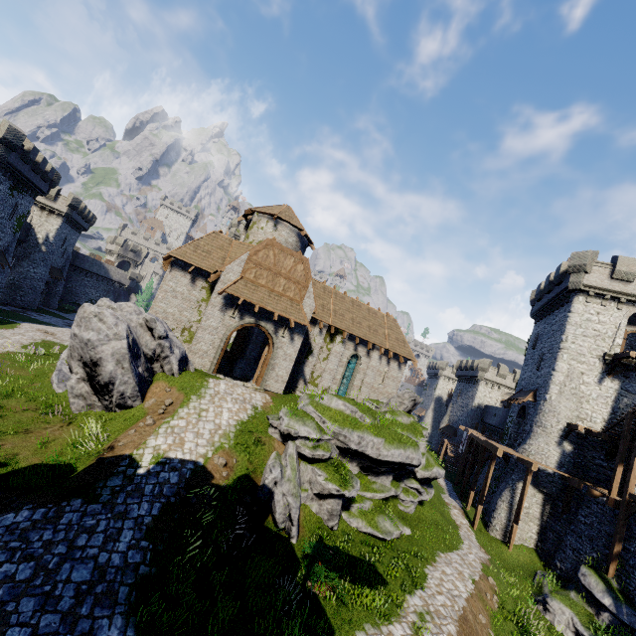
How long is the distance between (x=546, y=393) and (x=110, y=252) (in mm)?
80243

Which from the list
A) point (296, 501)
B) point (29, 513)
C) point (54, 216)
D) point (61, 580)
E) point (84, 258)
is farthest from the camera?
point (84, 258)

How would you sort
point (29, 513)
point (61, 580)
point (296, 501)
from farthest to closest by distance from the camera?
point (296, 501) → point (29, 513) → point (61, 580)

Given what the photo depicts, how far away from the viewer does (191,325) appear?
2136 centimetres

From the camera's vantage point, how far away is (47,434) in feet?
40.7

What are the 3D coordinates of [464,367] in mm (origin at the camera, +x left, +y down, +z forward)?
(-26014, 8730, 56438)

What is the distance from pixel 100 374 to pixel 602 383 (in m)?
32.6

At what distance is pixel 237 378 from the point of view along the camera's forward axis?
27.3 meters

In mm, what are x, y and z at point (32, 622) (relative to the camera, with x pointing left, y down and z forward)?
(5598, 5968, 6230)

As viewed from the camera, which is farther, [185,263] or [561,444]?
[561,444]

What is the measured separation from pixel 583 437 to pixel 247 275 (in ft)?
87.6

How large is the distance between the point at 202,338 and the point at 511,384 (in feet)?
161

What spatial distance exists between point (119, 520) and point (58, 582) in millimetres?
1861

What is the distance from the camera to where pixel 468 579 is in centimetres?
1478

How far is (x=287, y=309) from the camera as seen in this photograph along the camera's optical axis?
67.2 feet

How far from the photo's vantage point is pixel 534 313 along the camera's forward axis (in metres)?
34.4

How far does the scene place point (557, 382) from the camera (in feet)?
80.9

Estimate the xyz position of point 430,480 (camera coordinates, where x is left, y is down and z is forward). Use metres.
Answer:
(-8.07, 11.63, 22.77)

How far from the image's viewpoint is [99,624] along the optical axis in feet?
22.0

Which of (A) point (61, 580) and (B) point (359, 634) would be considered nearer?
(A) point (61, 580)

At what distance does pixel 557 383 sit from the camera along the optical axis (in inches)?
971

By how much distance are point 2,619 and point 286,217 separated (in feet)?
75.8

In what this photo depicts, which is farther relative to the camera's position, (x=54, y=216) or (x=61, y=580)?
(x=54, y=216)
